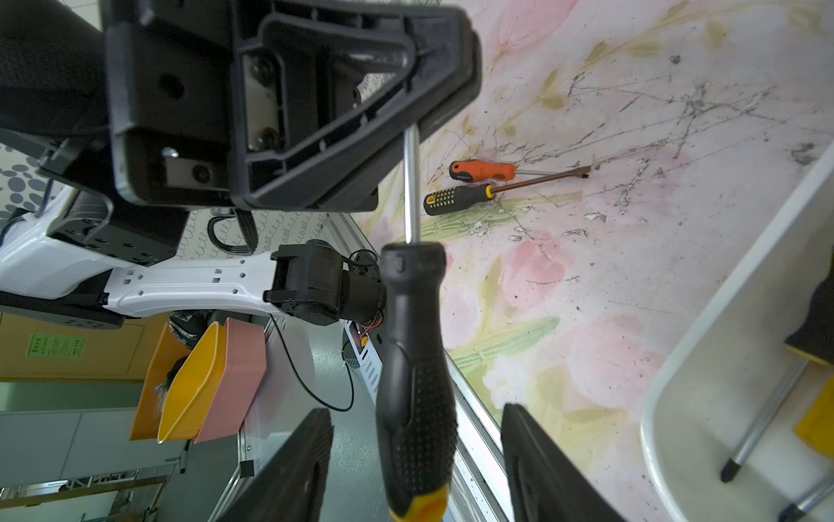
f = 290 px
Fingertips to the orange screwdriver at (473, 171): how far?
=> 0.291 meters from the fingertips.
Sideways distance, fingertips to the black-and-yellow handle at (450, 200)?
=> Best guess: 0.042 meters to the right.
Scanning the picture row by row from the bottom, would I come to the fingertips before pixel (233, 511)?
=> No.
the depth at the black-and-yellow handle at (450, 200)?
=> The depth is 0.351 meters.
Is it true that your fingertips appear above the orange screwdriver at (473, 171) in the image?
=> No.
